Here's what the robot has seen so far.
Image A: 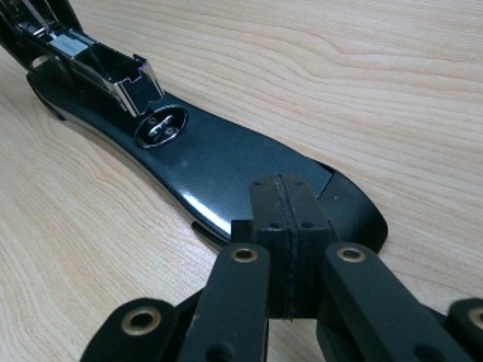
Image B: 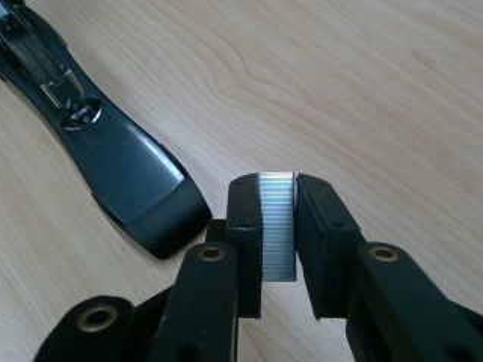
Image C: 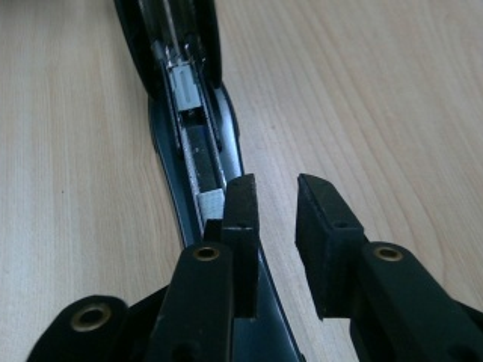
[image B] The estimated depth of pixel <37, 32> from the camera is 0.222 meters.
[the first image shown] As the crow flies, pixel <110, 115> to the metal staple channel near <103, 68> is 0.024 meters.
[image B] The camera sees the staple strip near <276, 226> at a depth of 0.100 meters.
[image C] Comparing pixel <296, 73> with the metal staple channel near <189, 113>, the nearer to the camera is the metal staple channel near <189, 113>.
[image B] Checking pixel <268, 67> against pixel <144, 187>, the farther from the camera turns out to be pixel <268, 67>.
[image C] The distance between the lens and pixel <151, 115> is 0.199 meters.
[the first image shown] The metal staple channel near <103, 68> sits 0.161 meters from the camera.
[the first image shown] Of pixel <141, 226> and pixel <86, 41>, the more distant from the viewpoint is pixel <86, 41>.
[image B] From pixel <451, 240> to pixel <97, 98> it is 0.233 meters.
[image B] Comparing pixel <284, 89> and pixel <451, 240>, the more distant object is pixel <284, 89>.
